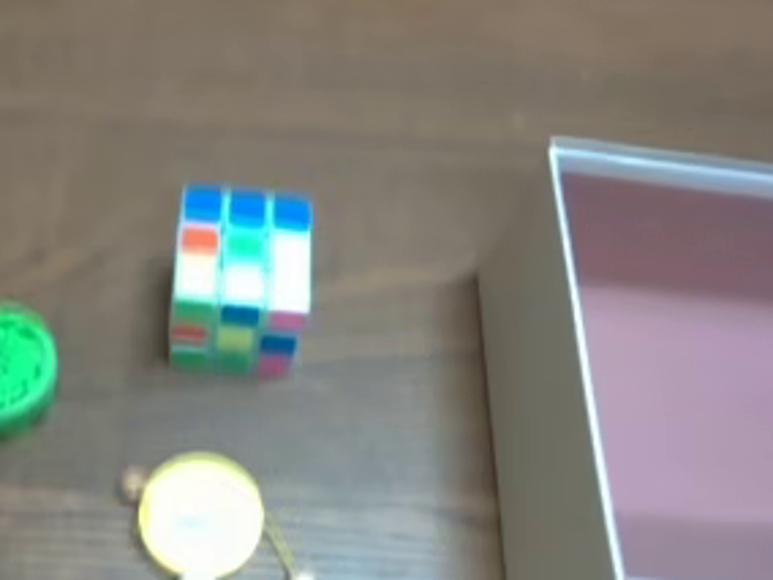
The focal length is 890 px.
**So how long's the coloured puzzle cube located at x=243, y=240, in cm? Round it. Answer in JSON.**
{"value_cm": 8}

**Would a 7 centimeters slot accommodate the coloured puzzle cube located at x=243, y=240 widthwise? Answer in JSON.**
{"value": true}

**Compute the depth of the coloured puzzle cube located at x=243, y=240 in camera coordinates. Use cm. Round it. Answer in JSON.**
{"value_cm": 37}

